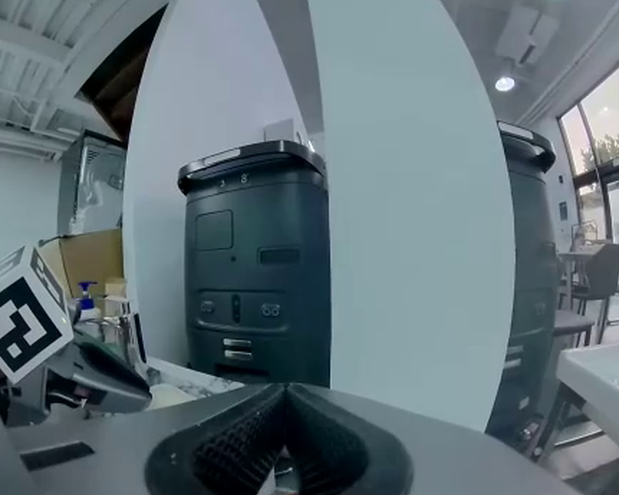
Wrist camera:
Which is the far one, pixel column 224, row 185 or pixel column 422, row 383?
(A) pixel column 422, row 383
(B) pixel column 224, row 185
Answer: B
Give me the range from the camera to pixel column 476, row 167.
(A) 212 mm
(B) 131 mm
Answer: A
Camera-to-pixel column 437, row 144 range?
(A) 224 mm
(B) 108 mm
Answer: A
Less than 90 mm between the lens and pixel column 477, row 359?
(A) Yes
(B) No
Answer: B
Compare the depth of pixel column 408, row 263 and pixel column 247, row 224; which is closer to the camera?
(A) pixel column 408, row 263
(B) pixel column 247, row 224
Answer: A
